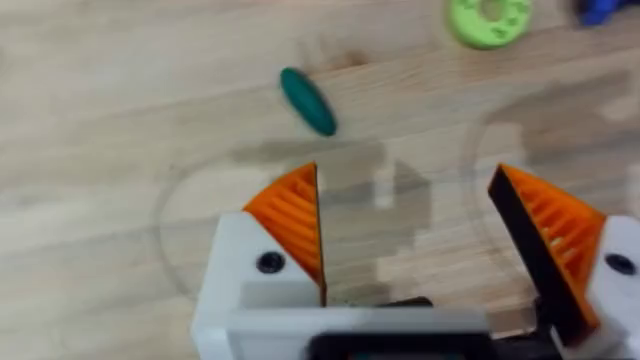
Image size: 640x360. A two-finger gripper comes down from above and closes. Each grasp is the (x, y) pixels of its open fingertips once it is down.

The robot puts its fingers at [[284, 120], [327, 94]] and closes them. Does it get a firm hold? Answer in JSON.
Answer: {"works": true}

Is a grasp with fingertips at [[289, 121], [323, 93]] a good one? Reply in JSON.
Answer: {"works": true}

